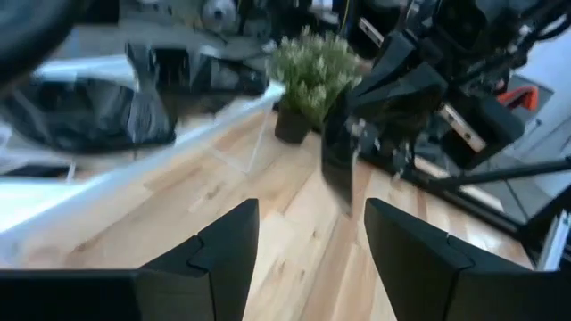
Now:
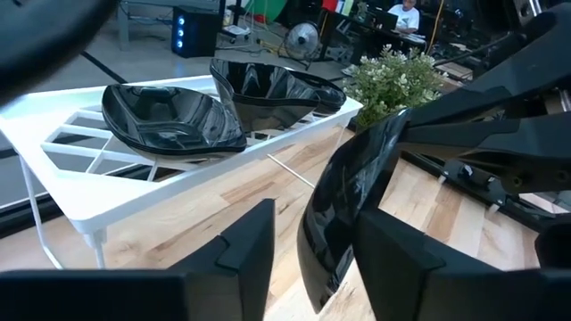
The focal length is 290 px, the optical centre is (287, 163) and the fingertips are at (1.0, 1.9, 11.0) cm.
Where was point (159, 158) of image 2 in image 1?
[78, 157]
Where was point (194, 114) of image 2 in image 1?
[114, 106]
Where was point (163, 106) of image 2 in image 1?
[74, 97]
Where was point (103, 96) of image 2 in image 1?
out of view
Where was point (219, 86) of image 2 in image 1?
[139, 75]
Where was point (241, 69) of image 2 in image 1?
[162, 58]
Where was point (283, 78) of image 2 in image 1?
[206, 64]
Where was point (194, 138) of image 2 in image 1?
[118, 133]
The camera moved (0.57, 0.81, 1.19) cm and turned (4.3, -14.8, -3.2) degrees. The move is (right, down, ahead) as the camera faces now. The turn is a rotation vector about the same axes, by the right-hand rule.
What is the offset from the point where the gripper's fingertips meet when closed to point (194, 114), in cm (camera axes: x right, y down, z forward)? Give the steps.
Match in image 1: (114, 106)
Lens distortion: small, but the parallax is too slight for a reliable depth
Estimated depth ≈ 22.6 cm
Right of the camera = (x - centre x) · depth / focal length = (194 - 287) · 22.6 / 290 = -7.2 cm
Down from the camera = (y - centre y) · depth / focal length = (114 - 163) · 22.6 / 290 = -3.8 cm
From the fingertips = (right, down, depth) - fingertips = (-7.2, -3.8, 22.6) - (1.0, 1.9, 11.0) = (-8.2, -5.7, 11.6) cm
Between the fingers? no
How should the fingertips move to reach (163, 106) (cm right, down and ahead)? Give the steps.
Match in image 1: (74, 97)
Lens distortion: small, but the parallax is too slight for a reliable depth
Estimated depth ≈ 22.5 cm
Right of the camera = (x - centre x) · depth / focal length = (163 - 287) · 22.5 / 290 = -9.6 cm
Down from the camera = (y - centre y) · depth / focal length = (106 - 163) · 22.5 / 290 = -4.4 cm
From the fingertips = (right, down, depth) - fingertips = (-9.6, -4.4, 22.5) - (1.0, 1.9, 11.0) = (-10.6, -6.3, 11.5) cm
Between the fingers? no
